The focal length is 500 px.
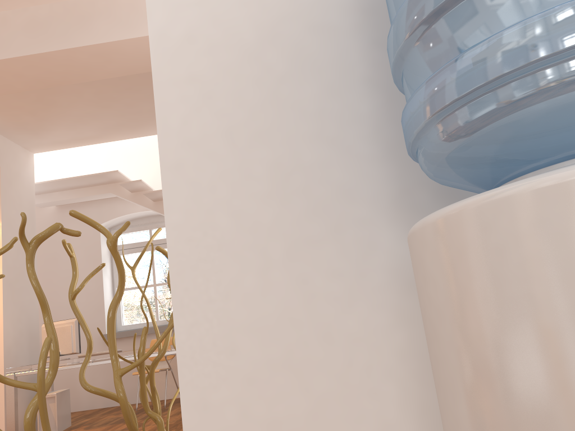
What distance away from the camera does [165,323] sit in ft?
24.5

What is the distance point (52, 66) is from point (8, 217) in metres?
2.59

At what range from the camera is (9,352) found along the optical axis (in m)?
5.39

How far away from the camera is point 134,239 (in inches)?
378

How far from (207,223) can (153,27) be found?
14.8 inches

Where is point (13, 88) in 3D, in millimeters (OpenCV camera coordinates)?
(-2266, -1046, 4114)

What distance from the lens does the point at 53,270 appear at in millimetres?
7413

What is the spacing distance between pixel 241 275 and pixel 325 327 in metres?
0.16

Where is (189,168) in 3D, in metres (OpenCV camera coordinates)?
(-0.16, -0.08, 0.83)

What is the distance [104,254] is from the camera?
753 centimetres

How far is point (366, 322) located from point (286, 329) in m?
0.12

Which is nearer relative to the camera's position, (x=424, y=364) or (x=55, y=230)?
(x=424, y=364)

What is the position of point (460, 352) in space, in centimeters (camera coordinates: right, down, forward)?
(15, 12, 44)

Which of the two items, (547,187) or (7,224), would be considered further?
(7,224)

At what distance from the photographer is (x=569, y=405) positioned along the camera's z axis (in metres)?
0.36

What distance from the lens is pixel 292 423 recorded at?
742mm

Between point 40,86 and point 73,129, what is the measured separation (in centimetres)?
187

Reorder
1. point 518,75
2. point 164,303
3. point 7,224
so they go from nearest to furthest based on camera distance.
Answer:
point 518,75, point 7,224, point 164,303

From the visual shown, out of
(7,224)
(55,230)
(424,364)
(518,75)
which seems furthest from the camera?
(7,224)

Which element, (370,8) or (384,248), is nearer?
(384,248)

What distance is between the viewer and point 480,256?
0.42 meters

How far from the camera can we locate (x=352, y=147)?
823mm

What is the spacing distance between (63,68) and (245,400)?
12.7ft
